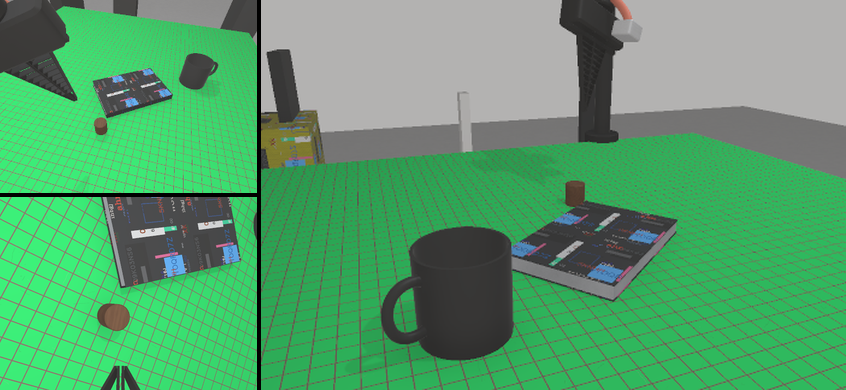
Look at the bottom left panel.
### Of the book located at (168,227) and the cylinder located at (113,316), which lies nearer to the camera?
The cylinder is closer to the camera.

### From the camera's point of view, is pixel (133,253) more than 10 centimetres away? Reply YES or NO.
YES

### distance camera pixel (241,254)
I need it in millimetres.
Roughly 379 millimetres.

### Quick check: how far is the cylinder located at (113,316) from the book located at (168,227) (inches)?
roughly 6.0 inches

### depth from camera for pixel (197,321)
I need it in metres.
It's 0.334 metres away.

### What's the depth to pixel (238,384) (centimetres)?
I'd estimate 36.8 centimetres.

